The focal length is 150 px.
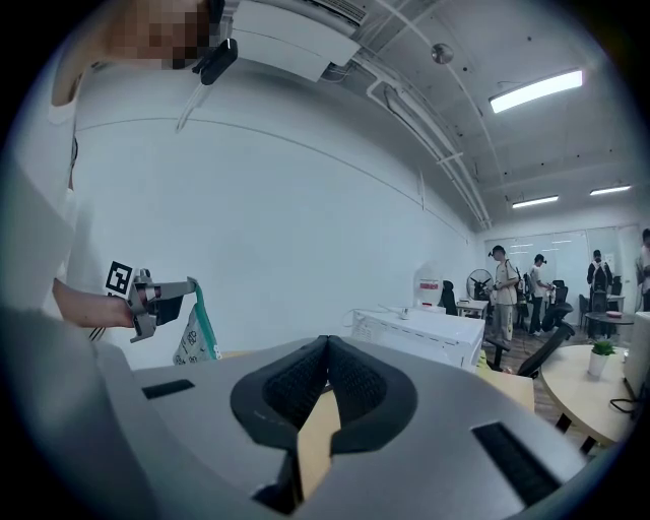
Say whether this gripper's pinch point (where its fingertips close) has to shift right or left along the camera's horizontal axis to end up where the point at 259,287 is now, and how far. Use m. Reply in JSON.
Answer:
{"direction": "left", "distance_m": 0.387}

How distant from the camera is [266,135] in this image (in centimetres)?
90.1

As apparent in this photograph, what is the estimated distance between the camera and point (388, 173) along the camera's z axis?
155.5 centimetres

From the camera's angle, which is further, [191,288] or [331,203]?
[331,203]

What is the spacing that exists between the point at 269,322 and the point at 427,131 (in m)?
2.432

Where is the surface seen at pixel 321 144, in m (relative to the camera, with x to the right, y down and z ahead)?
(-0.048, -0.988, 1.126)

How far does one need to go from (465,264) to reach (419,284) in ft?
8.517

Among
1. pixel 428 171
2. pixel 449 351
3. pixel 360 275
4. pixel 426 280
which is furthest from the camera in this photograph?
pixel 428 171

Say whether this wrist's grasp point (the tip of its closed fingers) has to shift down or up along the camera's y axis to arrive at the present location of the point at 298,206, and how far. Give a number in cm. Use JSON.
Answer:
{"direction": "up", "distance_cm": 41.8}

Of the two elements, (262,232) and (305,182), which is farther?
(305,182)

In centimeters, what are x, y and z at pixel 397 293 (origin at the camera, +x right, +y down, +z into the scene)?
(72.1, 33.3, 147.1)

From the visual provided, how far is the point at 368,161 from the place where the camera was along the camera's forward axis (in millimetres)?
1399

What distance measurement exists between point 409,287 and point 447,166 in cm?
185.7

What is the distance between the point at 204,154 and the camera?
69.7cm

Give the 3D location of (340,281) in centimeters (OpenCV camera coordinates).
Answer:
(10.2, 15.9, 112.9)

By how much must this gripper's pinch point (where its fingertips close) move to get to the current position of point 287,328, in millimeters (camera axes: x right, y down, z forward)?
(-240, 378, 801)

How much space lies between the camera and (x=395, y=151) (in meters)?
1.714

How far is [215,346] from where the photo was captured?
0.276 m

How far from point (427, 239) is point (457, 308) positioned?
127.2 centimetres

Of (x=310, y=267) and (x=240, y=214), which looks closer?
(x=240, y=214)

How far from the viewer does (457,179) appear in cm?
185.7

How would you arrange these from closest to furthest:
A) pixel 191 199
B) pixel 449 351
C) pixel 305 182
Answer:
pixel 449 351, pixel 191 199, pixel 305 182

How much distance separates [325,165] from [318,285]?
0.959m

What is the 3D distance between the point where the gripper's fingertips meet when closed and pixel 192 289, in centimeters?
32.6

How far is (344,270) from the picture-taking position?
3.785 ft

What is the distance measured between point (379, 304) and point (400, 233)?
80.0 cm

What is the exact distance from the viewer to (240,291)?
789 millimetres
